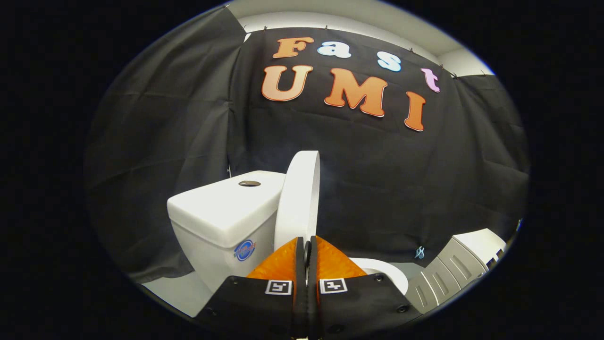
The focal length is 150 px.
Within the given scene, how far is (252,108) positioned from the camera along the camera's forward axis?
98.9 centimetres

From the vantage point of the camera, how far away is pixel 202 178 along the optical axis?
0.826m

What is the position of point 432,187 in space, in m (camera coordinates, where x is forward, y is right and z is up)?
(0.901, 0.980, -0.096)

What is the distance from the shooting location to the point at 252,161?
1082 mm

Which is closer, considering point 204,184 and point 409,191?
point 204,184

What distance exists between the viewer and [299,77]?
89.2cm

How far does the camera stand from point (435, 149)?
2.787 ft

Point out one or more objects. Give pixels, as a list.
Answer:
- glossy white ceramic cistern (222,215)
- round flush button (249,183)
- smooth white plastic toilet lid (298,198)

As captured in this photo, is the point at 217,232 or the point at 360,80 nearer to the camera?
the point at 217,232

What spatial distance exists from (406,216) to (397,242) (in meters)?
0.290

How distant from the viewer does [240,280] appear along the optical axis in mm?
64

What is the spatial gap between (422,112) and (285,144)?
3.490ft

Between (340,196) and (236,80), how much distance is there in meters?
1.292

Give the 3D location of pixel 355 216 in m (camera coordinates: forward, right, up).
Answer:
(1.029, 0.345, -0.330)

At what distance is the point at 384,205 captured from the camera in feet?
3.229

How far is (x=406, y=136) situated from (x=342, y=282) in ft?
3.670

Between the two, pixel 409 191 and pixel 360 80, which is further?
pixel 409 191

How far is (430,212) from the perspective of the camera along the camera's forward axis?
0.935m
